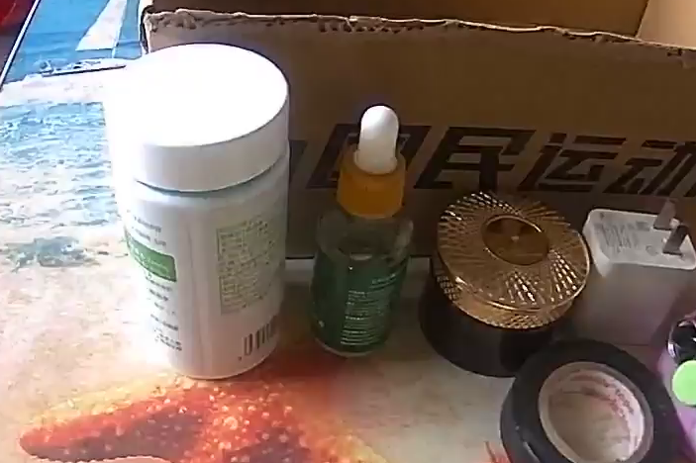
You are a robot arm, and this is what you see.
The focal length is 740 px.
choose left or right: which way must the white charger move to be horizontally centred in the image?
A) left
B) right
A)
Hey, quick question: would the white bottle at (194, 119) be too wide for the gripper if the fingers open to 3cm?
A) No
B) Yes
B)
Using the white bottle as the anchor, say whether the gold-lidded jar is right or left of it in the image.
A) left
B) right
B)
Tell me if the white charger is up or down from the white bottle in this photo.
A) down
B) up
A)
